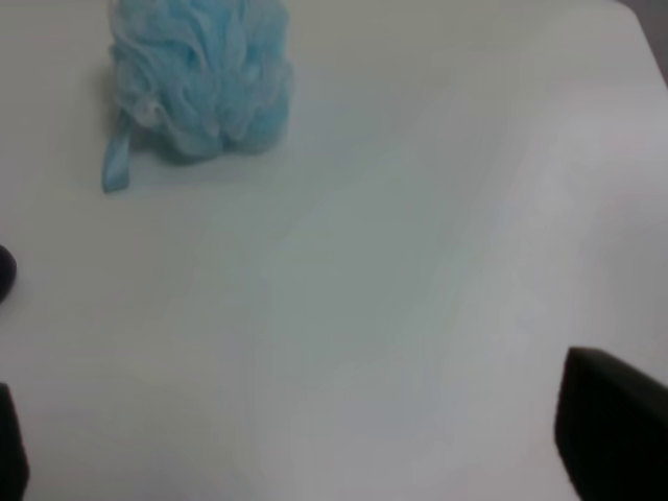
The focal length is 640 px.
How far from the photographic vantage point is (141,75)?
40.1cm

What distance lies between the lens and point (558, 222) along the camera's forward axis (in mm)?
445

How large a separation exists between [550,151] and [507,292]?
0.435ft

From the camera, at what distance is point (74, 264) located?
414 millimetres

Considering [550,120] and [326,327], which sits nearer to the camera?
[326,327]

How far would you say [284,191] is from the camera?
1.484ft

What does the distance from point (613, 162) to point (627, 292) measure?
113 mm

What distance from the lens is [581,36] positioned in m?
0.555

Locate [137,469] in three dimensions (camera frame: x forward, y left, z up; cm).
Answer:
(34.6, 10.9, -11.0)

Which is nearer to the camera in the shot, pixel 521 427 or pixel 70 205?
pixel 521 427

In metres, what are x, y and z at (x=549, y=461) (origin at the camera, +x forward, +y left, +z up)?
(0.354, -0.115, -0.109)

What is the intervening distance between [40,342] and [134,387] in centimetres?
6.6

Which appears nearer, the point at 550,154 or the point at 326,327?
the point at 326,327

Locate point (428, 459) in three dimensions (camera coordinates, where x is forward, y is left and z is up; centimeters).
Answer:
(35.3, -4.8, -10.7)

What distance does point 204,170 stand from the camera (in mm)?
460

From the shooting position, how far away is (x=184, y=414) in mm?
362

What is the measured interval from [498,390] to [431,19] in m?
0.342

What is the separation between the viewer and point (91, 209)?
438 millimetres

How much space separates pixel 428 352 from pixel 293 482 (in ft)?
0.361

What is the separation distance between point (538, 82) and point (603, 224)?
14.3cm

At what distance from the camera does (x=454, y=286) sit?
0.415m
